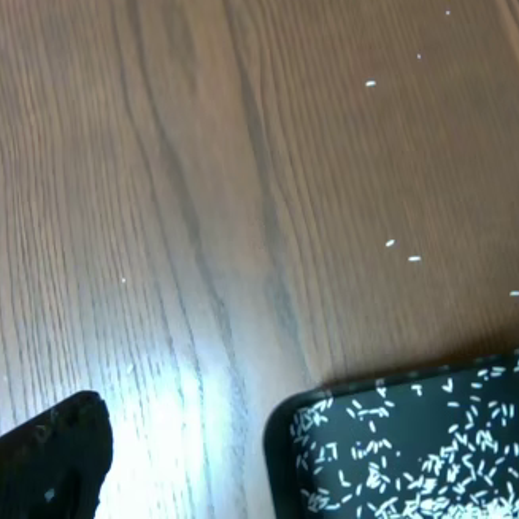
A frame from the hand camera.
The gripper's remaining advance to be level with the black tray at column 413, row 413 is 16.2 cm.
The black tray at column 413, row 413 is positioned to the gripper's right.
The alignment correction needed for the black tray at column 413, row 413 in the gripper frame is 5.3 cm to the right and 16.3 cm down.
